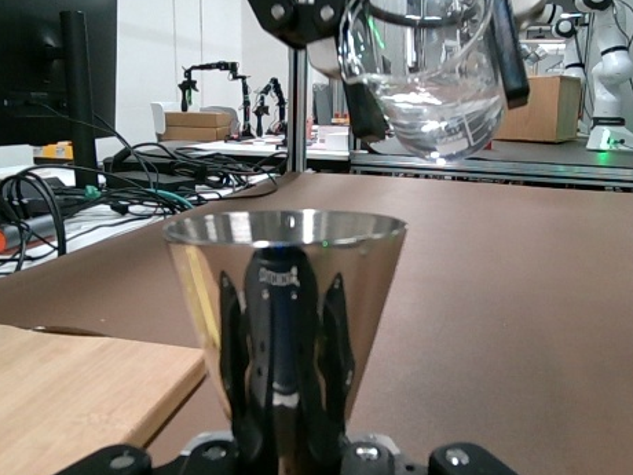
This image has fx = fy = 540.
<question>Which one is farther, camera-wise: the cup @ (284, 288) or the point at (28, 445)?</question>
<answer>The point at (28, 445)</answer>
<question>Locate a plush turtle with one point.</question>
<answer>Plush turtle not found</answer>
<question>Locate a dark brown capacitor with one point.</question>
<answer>Not in this picture</answer>
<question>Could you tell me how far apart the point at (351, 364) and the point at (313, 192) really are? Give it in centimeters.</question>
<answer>101.7 cm</answer>
